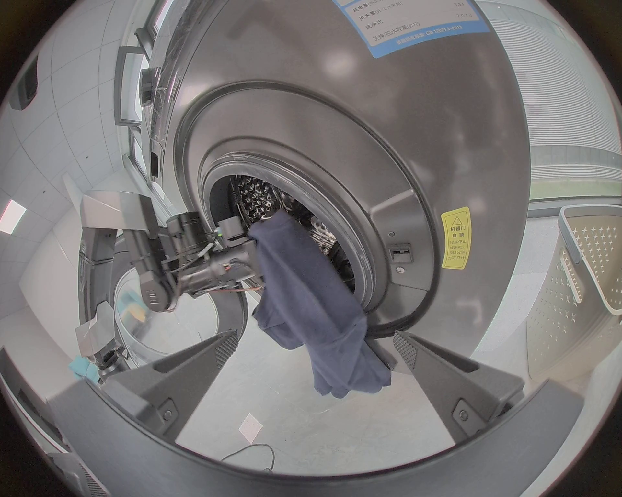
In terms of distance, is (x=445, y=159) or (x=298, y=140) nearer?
(x=445, y=159)

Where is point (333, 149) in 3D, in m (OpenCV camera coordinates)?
(0.015, -0.068, 0.105)

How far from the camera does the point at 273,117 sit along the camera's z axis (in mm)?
106

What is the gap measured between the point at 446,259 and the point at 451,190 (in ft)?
0.19

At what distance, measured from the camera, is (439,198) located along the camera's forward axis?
86 millimetres

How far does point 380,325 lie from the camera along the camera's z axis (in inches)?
9.73

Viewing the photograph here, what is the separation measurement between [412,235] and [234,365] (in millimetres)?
928

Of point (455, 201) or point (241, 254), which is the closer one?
point (455, 201)

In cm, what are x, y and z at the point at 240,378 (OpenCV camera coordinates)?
(-31.9, 58.4, 60.2)

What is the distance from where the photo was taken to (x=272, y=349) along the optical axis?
2.192ft

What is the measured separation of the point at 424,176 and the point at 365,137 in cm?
4.2

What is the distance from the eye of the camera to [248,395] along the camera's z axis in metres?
0.52

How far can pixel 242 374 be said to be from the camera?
2.017 ft

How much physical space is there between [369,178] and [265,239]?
0.13 m

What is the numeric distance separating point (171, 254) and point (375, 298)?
288 millimetres

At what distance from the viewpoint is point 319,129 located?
9.8 cm

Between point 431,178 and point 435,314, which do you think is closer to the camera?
point 431,178

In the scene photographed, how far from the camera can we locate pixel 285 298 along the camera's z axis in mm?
199

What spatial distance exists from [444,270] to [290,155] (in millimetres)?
159

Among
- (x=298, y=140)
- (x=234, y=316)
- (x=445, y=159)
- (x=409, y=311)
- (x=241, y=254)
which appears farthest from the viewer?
(x=234, y=316)

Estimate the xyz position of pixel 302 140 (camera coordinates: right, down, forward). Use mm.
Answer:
(-7, -80, 112)

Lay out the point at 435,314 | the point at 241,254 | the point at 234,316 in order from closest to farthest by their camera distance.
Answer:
the point at 435,314
the point at 241,254
the point at 234,316

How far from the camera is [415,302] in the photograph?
16.4 cm
